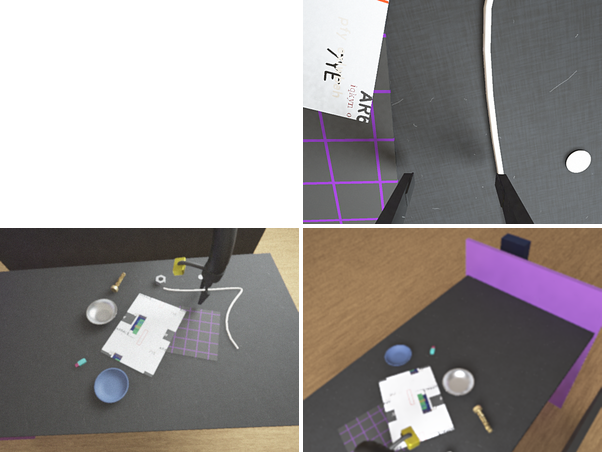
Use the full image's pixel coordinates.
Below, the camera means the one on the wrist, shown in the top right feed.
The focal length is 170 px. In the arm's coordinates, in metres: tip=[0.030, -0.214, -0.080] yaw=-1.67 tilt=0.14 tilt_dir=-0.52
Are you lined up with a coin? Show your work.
Coin: at (577, 161)
Where the gripper would land: (453, 167)
Gap right in the picture ≈ 0.117 m
Gap up in the picture ≈ 0.006 m
Picture right, in the arm's axes = (cos(yaw), sin(yaw)) = (cos(-1.67), sin(-1.67)) = (-0.099, -0.995)
Picture up, in the arm's axes = (-sin(yaw), cos(yaw)) = (0.995, -0.099)
Move = gap right · picture right + gap up · picture up = 0.117 · (-0.099, -0.995) + 0.006 · (0.995, -0.099) = (-0.006, -0.117) m
Goal = tip + move = (0.030, -0.214) + (-0.006, -0.117) = (0.024, -0.331) m
Distance to move = √((-0.006)² + (-0.117)²) = 0.117 m
Lined up (within 0.02 m)? 0.117 ≥ 0.02, so no
